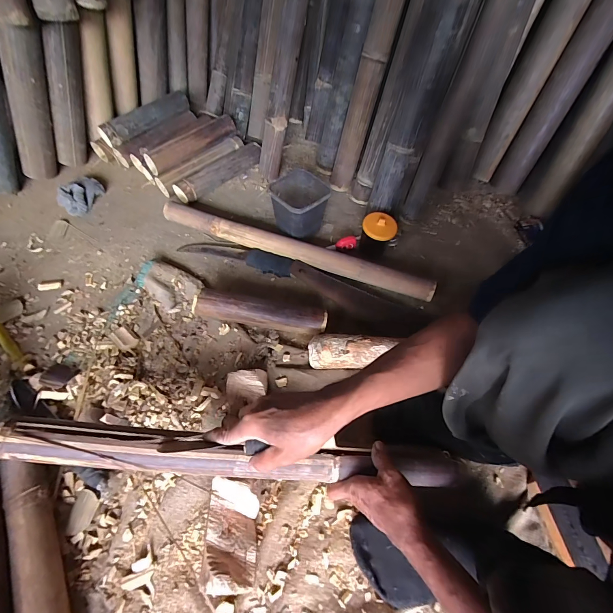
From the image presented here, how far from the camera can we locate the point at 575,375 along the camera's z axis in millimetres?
193

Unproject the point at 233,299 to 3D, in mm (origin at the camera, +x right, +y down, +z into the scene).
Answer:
(-145, -13, 631)

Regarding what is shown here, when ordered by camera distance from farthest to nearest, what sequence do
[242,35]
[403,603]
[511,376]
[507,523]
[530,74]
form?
[242,35]
[530,74]
[507,523]
[403,603]
[511,376]

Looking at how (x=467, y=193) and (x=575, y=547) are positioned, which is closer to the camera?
(x=575, y=547)

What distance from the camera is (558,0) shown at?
706 mm

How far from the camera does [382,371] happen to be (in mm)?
380

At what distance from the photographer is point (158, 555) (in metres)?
0.46

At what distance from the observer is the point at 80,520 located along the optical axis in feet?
1.56

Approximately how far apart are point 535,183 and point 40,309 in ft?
4.06

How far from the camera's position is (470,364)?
0.28 meters

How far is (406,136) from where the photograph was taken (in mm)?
672

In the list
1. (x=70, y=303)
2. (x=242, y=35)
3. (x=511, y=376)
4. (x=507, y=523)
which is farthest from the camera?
(x=242, y=35)

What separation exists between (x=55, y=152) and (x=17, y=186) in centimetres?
12.9

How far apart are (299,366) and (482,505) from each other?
1.237 feet

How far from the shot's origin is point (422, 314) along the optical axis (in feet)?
2.32

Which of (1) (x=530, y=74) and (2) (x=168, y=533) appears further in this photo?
(1) (x=530, y=74)

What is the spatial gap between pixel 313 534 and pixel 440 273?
603 millimetres

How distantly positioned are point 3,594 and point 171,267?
0.55 metres

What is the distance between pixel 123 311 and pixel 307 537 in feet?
1.78

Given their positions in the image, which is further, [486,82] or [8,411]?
[486,82]

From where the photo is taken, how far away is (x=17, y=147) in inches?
30.52

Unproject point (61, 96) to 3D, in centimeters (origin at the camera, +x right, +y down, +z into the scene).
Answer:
(-58.6, -50.2, 76.3)

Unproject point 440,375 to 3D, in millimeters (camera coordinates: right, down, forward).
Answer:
(162, 83, 388)
